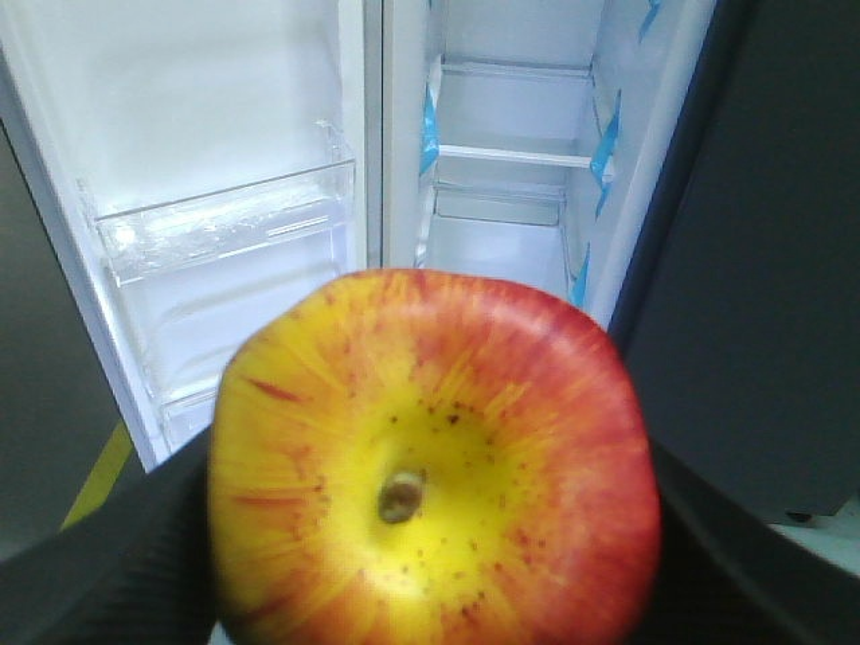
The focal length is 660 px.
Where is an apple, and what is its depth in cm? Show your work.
Location: (432, 473)
Edges: (210, 456), (649, 456)
Span in pixels = 649 − 210 = 439 px
Real span ≈ 6.1 cm
Distance = focal length × real span ÷ span in pixels = 660 × 6.1 ÷ 439 = 9.2 cm
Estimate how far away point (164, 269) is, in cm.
69.1
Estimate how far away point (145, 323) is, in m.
0.796
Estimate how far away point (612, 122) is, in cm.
103.3
